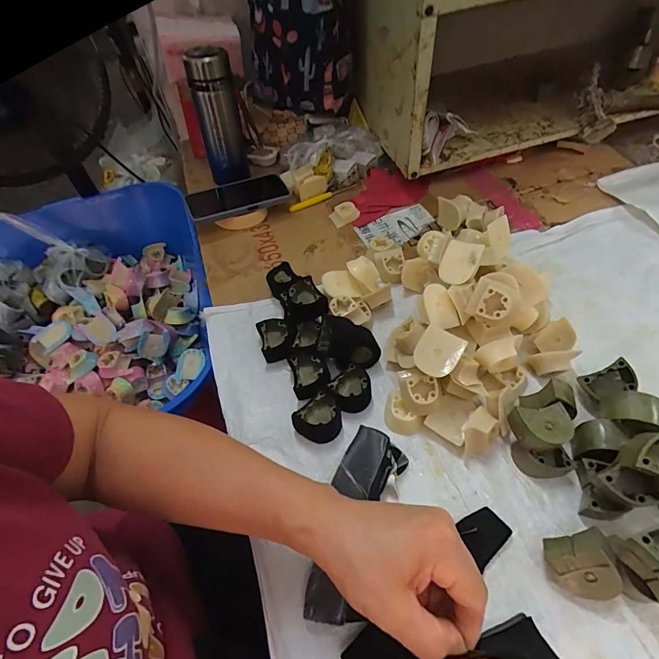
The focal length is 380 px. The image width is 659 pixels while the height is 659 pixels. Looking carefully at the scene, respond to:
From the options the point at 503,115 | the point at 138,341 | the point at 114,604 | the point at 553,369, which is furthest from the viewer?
the point at 503,115

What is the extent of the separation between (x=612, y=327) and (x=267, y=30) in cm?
59.2

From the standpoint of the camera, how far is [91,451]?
0.28 metres

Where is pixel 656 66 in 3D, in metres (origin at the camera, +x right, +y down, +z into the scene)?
(0.617, -0.495, 0.717)

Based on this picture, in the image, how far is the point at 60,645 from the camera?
176mm

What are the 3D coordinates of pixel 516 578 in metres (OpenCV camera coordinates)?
(0.158, 0.211, 0.322)

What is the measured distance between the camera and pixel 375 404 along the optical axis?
1.400ft

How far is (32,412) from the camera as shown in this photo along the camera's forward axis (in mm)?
243

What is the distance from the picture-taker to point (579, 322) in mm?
460

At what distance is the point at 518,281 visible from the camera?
1.290 feet

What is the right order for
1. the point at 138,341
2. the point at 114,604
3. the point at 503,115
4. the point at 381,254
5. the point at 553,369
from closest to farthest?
1. the point at 114,604
2. the point at 553,369
3. the point at 381,254
4. the point at 138,341
5. the point at 503,115

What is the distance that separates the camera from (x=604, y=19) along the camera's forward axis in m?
0.75

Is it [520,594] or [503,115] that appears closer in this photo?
[520,594]

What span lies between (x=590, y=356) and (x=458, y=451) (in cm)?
19.5

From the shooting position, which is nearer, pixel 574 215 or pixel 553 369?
pixel 553 369

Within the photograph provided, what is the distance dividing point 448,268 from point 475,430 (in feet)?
0.58

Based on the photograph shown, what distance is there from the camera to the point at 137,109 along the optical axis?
5.394ft

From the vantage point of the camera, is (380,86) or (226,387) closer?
(226,387)

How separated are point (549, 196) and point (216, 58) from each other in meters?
0.54

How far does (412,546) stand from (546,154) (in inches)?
27.53

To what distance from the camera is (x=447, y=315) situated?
16.09 inches

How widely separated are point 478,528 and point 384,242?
374 millimetres

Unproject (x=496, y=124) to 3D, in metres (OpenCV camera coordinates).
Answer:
(0.286, -0.351, 0.652)
